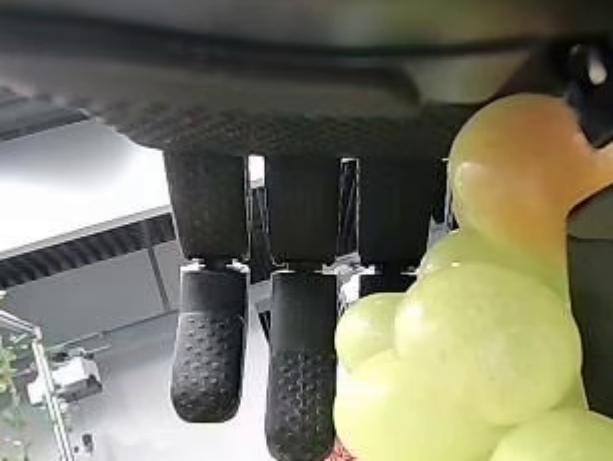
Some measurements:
(1) What's the z-distance of pixel x=425, y=377 from the camera?
(A) 156 millimetres
(B) 76 millimetres
(C) 321 millimetres
(D) 661 millimetres
Solution: B
(2) Estimate depth: pixel x=375, y=125.
(A) 847 millimetres
(B) 96 millimetres
(C) 198 millimetres
(D) 409 millimetres
Solution: B
(3) Measure how far pixel x=425, y=377 and pixel x=325, y=177 are from each other.
(A) 63 millimetres
(B) 94 millimetres
(C) 42 millimetres
Solution: A
(4) As seen in the photo, which lies farther from the camera: pixel x=537, y=227 or pixel x=173, y=47?
(A) pixel x=173, y=47
(B) pixel x=537, y=227
Solution: B
(5) Distance of pixel x=539, y=121 from the lens?
(A) 43 millimetres
(B) 22 millimetres
(C) 82 millimetres
Solution: C
(6) Estimate how far from the lens pixel x=399, y=163 is.
(A) 113 millimetres
(B) 190 millimetres
Solution: A
(7) Looking at this photo, what's the depth of pixel x=325, y=177?
(A) 130 millimetres
(B) 64 millimetres
Solution: A
